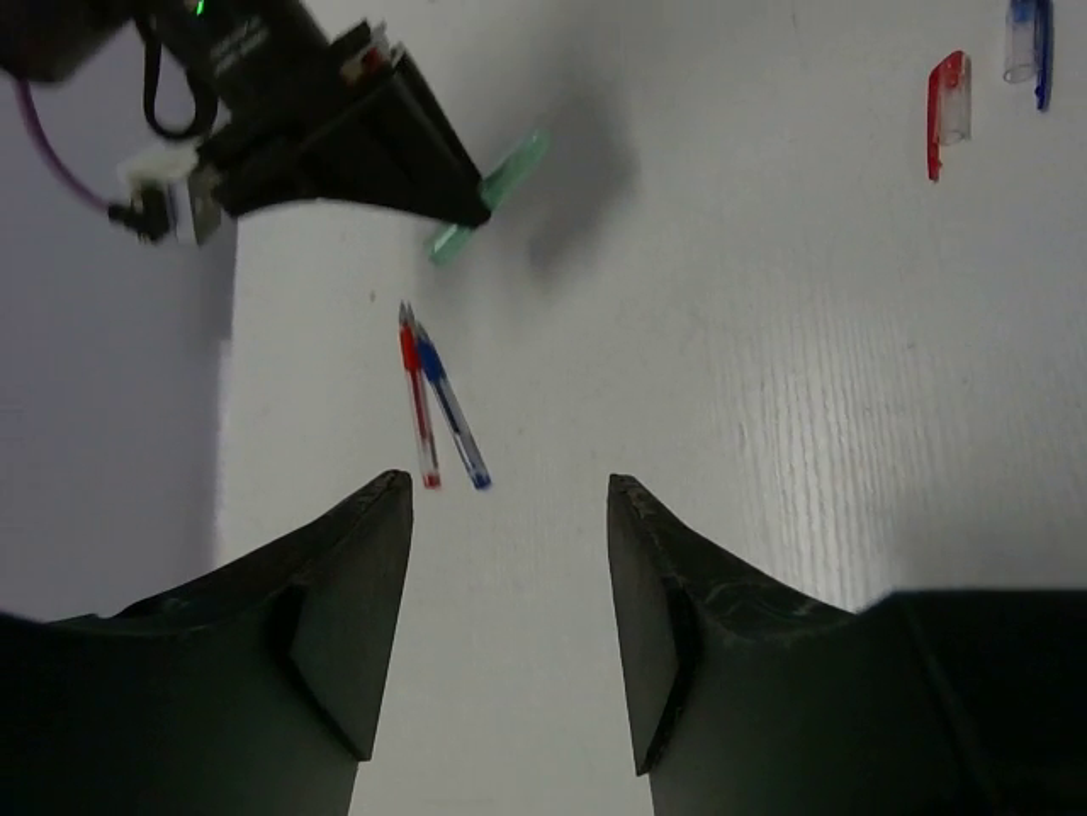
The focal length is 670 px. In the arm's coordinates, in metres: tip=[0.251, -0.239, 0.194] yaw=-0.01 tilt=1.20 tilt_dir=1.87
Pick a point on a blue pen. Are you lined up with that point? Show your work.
Blue pen: at (428, 356)
Spot straight below the gripper: (781, 522)
Error right in the picture ≈ -0.223 m
Error up in the picture ≈ 0.116 m
Picture right, in the arm's axes = (cos(yaw), sin(yaw)) = (cos(-0.01), sin(-0.01)) = (1.000, -0.010)
Picture up, in the arm's axes = (-sin(yaw), cos(yaw)) = (0.010, 1.000)
Move = error right × picture right + error up × picture up = -0.223 × (1.000, -0.010) + 0.116 × (0.010, 1.000) = (-0.222, 0.118) m
Goal = tip + move = (0.251, -0.239) + (-0.222, 0.118) = (0.029, -0.121) m
Distance to move = √((-0.222)² + 0.118²) = 0.251 m
Lined up (within 0.02 m)? 0.251 ≥ 0.02, so no
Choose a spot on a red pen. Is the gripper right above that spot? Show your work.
Red pen: at (420, 412)
Spot straight below the gripper: (781, 522)
Error right in the picture ≈ -0.235 m
Error up in the picture ≈ 0.080 m
Picture right, in the arm's axes = (cos(yaw), sin(yaw)) = (cos(-0.01), sin(-0.01)) = (1.000, -0.010)
Picture up, in the arm's axes = (-sin(yaw), cos(yaw)) = (0.010, 1.000)
Move = error right × picture right + error up × picture up = -0.235 × (1.000, -0.010) + 0.080 × (0.010, 1.000) = (-0.234, 0.082) m
Goal = tip + move = (0.251, -0.239) + (-0.234, 0.082) = (0.017, -0.157) m
Distance to move = √((-0.234)² + 0.082²) = 0.248 m
Lined up (within 0.02 m)? 0.248 ≥ 0.02, so no
